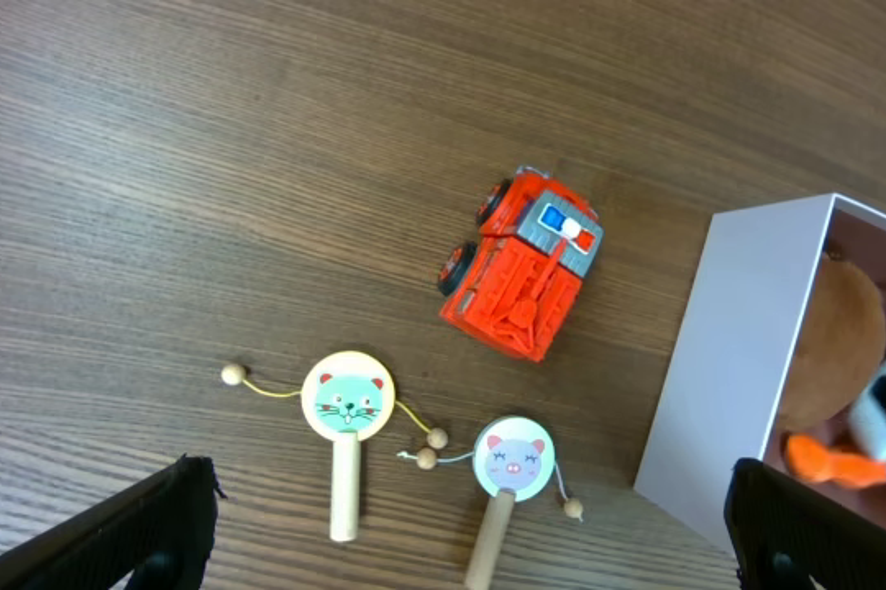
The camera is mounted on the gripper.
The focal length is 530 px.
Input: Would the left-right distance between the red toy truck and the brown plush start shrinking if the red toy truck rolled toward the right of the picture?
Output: yes
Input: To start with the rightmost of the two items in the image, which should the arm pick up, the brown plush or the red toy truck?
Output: the brown plush
